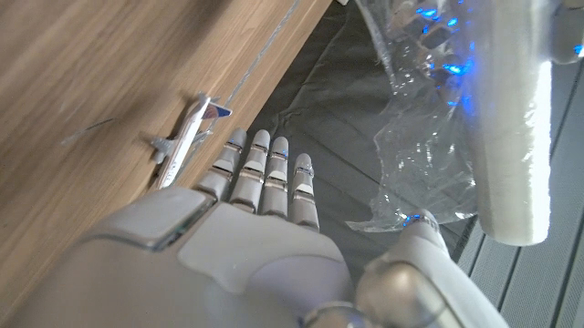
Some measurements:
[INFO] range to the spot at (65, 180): 16.3 centimetres
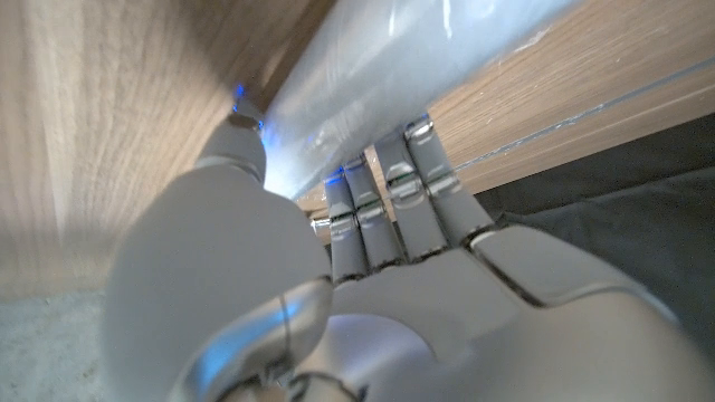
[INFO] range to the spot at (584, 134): 32.8 centimetres
